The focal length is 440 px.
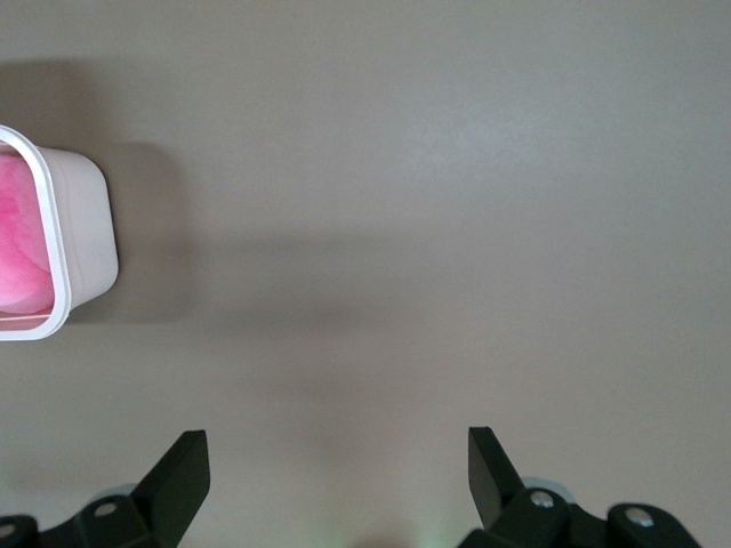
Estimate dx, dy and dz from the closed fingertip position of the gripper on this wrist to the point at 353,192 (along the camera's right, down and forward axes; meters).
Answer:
(-0.008, -0.168, 0.412)

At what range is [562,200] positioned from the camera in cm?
55.4

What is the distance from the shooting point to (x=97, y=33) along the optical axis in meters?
0.559

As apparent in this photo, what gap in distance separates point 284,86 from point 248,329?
331 mm

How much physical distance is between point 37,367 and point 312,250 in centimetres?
47.5

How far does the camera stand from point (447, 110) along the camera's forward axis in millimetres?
543

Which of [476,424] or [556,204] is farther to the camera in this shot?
[476,424]

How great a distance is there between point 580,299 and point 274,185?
0.430 meters

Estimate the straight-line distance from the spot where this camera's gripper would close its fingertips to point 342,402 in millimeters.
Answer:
494

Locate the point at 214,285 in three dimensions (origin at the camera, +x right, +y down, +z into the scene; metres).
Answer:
(-0.216, 0.014, 0.620)

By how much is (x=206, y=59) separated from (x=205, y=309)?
1.088 feet

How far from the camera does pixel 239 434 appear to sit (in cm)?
66.7

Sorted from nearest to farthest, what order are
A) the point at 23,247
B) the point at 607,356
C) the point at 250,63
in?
the point at 23,247 → the point at 250,63 → the point at 607,356

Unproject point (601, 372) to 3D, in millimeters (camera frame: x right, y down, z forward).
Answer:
(317, 132, 598)

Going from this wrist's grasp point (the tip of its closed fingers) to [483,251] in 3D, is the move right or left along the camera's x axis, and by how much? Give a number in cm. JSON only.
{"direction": "right", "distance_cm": 16.1}

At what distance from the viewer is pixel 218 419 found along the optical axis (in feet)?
2.181

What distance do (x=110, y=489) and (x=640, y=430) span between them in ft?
2.671

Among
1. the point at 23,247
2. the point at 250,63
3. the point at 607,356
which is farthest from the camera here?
the point at 607,356

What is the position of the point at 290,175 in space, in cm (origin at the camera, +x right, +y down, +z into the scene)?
(-10.1, -13.2, 57.8)

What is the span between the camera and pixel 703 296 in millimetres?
564

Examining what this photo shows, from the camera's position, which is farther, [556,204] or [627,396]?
[627,396]

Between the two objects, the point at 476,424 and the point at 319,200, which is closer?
the point at 319,200

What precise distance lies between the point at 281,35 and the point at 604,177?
43.6 cm

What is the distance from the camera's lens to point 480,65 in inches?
20.83

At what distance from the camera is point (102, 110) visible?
1.900 ft

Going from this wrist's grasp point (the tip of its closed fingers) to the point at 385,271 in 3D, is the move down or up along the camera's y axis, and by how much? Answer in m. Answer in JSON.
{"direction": "up", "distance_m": 0.066}

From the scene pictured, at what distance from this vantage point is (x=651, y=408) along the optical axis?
60.2cm
